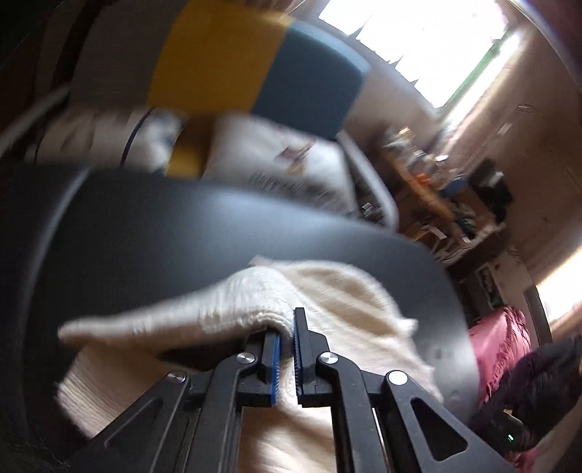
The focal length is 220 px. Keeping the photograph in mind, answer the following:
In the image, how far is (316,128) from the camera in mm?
780

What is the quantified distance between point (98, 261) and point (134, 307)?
0.07 m

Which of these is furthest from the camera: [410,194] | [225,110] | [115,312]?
[410,194]

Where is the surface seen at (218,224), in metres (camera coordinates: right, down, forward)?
(-0.092, -0.040, 0.284)

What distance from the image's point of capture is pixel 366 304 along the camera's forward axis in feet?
0.91

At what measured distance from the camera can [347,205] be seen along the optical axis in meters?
0.74

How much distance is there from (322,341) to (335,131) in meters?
0.92

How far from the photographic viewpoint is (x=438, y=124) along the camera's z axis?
111.0 cm

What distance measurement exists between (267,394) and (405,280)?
452mm

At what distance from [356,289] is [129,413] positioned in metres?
0.28

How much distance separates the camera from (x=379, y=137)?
1104mm

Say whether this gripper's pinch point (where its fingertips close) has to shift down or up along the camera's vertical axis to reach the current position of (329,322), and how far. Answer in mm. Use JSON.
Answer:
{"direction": "down", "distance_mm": 44}

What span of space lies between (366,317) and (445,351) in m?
0.31

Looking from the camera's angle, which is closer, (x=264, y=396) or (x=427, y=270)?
(x=264, y=396)

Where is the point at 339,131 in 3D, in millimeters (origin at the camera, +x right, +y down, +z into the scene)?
(222, -522, 829)

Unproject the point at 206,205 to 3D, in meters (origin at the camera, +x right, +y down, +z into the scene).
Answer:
(-0.112, -0.068, 0.292)

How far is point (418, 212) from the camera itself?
1118 mm

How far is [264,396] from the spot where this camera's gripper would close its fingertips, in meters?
0.07

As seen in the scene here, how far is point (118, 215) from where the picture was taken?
217 millimetres

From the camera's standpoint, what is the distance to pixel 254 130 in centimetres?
59.3

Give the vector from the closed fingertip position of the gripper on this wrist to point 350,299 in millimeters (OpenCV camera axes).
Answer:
(80, 23, 145)

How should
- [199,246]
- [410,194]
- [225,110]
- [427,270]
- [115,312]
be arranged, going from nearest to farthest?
[115,312], [199,246], [427,270], [225,110], [410,194]

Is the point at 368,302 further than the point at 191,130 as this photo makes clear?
No

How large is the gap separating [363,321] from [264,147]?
536mm

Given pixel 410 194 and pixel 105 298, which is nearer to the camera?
pixel 105 298

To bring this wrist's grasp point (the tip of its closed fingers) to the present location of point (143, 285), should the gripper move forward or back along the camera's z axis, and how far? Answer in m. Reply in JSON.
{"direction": "forward", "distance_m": 0.066}

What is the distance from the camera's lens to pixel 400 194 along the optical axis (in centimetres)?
100.7
